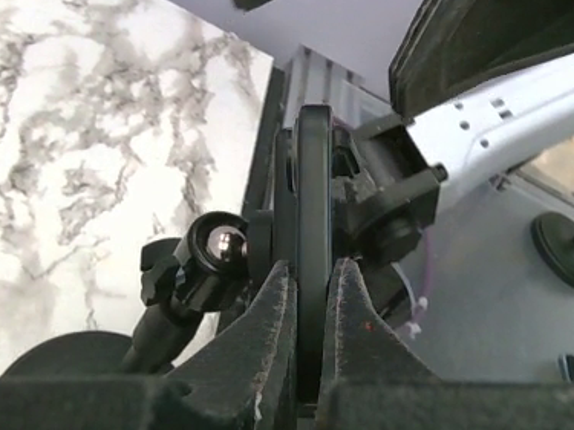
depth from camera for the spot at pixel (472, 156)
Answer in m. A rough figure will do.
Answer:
The camera is 0.39m from the spot at pixel (472, 156).
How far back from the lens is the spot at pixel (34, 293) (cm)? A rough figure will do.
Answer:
Depth: 38cm.
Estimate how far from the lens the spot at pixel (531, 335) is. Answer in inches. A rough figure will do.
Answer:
That's 24in.
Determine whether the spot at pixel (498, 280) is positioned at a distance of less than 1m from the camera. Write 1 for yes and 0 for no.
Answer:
1
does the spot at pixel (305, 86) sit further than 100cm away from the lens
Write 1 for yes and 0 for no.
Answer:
0
